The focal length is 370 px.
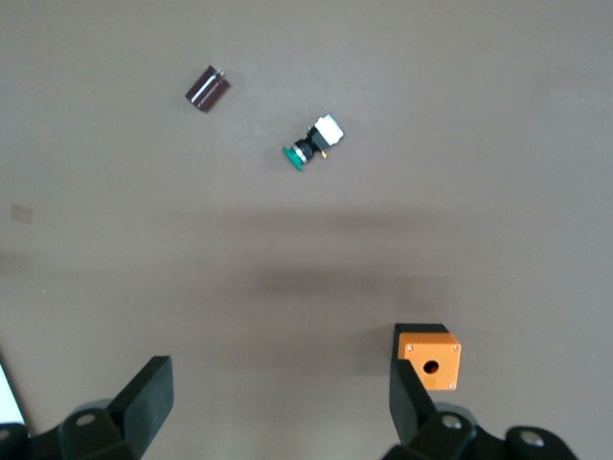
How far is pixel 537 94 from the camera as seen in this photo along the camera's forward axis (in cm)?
49.5

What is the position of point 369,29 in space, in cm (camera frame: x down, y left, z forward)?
(-26.1, -7.8, 47.5)

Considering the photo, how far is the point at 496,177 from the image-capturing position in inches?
20.39

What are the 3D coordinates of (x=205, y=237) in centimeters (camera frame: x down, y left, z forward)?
(0.8, 14.8, 53.2)

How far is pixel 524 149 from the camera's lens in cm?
51.0

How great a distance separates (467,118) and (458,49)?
0.293 feet

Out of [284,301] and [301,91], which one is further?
[284,301]

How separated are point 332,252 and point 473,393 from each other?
329mm

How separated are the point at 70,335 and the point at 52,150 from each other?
0.28 meters

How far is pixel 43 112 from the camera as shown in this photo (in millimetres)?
493

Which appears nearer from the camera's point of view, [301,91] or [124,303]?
[301,91]

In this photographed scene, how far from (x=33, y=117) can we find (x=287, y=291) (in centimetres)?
42.2

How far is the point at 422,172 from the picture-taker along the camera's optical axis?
20.29 inches

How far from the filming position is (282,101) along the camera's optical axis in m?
0.49

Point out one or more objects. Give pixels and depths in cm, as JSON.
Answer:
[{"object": "dark cylinder", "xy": [207, 88], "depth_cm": 46.6}, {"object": "orange box", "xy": [431, 357], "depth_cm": 51.4}, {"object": "green-capped button", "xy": [312, 145], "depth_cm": 48.5}]

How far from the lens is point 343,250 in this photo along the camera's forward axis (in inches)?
21.20

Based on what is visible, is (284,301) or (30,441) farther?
(284,301)

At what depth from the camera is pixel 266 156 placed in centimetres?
50.9
